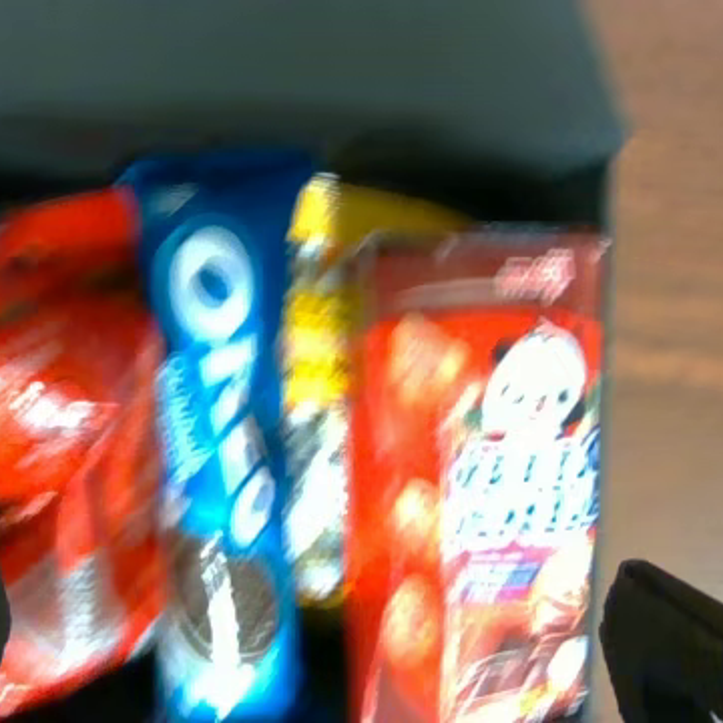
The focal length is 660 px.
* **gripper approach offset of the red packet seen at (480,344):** 8 centimeters.
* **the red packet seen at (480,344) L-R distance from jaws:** Right by 5 centimeters.
